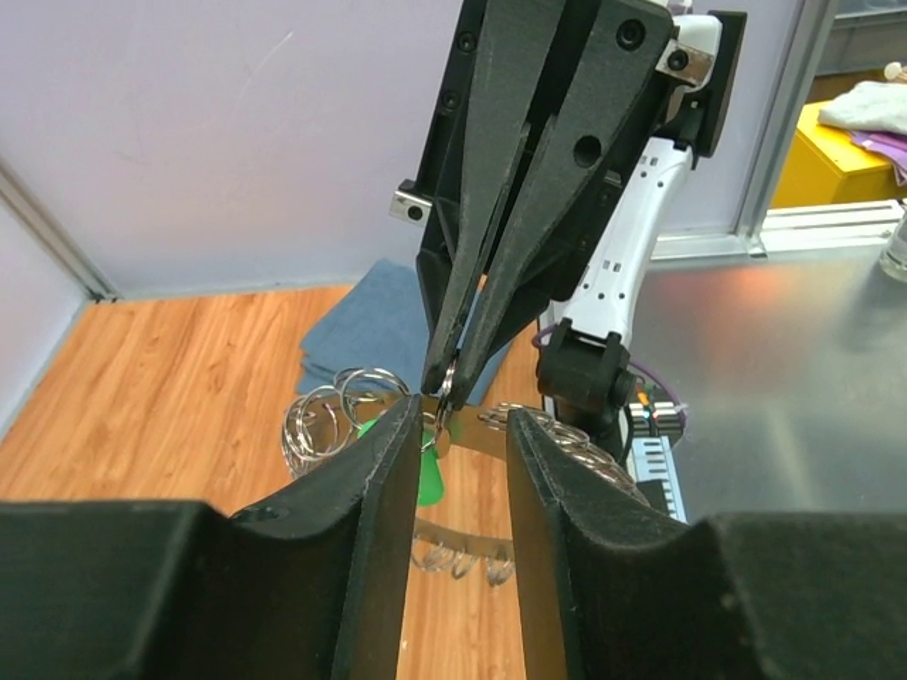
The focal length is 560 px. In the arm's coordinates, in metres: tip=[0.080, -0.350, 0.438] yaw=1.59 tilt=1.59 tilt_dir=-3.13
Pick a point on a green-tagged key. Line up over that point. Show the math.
Green-tagged key: pixel (432, 492)
Spot straight below the gripper: (459, 413)
Gap right in the image ≈ -0.012 m
Gap up in the image ≈ -0.009 m
Image right, in the arm's axes = (cos(yaw), sin(yaw)) = (cos(1.59), sin(1.59)) = (-0.019, 1.000)
Image up, in the arm's axes = (-sin(yaw), cos(yaw)) = (-1.000, -0.019)
Move = gap right × image right + gap up × image up = -0.012 × (-0.019, 1.000) + (-0.009) × (-1.000, -0.019) = (0.009, -0.012) m
Target = tip + move = (0.080, -0.350) + (0.009, -0.012) = (0.089, -0.362) m
Length of the move = √(0.009² + (-0.012)²) = 0.015 m
Lined up before moving (within 0.02 m)? 0.015 < 0.02, so yes
